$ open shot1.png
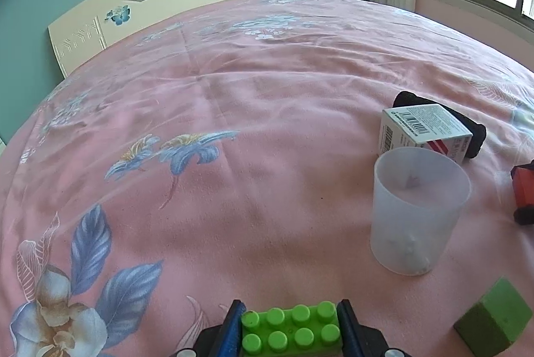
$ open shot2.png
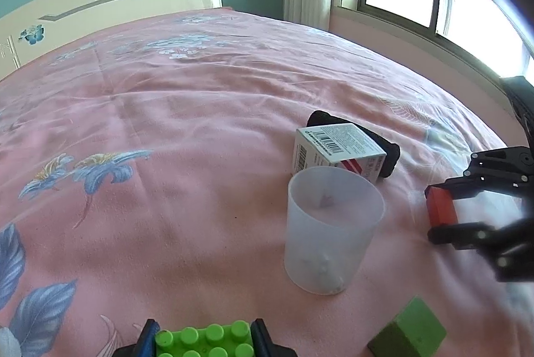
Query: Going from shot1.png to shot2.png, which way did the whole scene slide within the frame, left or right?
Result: left
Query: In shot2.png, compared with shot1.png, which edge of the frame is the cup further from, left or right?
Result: right
